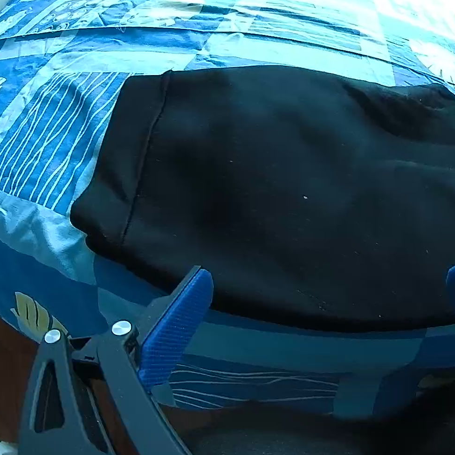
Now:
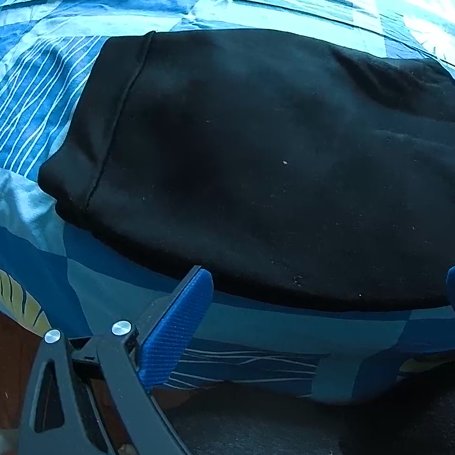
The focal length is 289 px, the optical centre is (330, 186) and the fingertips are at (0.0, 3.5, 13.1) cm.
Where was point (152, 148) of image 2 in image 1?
[180, 187]
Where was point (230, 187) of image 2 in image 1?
[255, 223]
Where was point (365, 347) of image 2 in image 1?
[384, 364]
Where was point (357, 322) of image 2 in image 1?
[375, 342]
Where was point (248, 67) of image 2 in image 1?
[264, 105]
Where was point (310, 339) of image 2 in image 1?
[332, 359]
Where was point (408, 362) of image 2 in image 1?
[426, 378]
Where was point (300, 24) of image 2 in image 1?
[311, 57]
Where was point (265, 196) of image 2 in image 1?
[288, 230]
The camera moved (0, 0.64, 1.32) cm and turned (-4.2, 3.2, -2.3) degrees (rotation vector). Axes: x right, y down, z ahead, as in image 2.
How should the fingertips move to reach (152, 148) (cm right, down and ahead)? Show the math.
Match in image 1: (180, 187)
Lens distortion: too large to triangulate
Depth ≈ 13.7 cm
Right of the camera ≈ -9.8 cm
Down from the camera ≈ -2.1 cm
Offset = (right, down, depth) - fingertips = (-9.8, -2.1, 13.7) - (0.0, 3.5, 13.1) = (-9.8, -5.6, 0.6) cm
Would the fingertips close on that exact spot? no
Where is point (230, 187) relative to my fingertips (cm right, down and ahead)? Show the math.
Match in image 1: (255, 223)
Lens distortion: too large to triangulate
Depth ≈ 14.2 cm
Right of the camera ≈ -5.1 cm
Down from the camera ≈ 0.0 cm
Offset = (right, down, depth) - fingertips = (-5.1, 0.0, 14.2) - (0.0, 3.5, 13.1) = (-5.1, -3.5, 1.1) cm
Would the fingertips close on that exact spot? no
